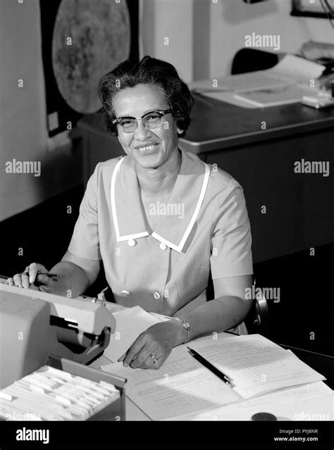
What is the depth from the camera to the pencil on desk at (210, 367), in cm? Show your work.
Opposite edges: (187, 348), (234, 385)
Actual span parallel to the image plane ≈ 14.1 cm
Span in the image = √((234 − 187)² + (385 − 348)²) = 60 px
Focal length ≈ 680 px
Depth = focal length × actual span ÷ span in the image = 680 × 14.1 ÷ 60 = 159.8 cm
